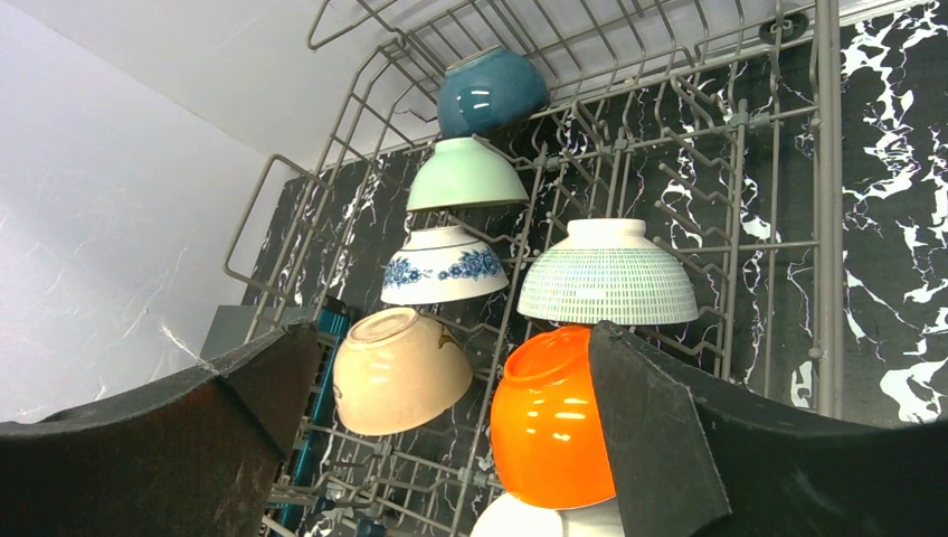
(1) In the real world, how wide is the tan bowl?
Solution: The tan bowl: about 10.2 centimetres.
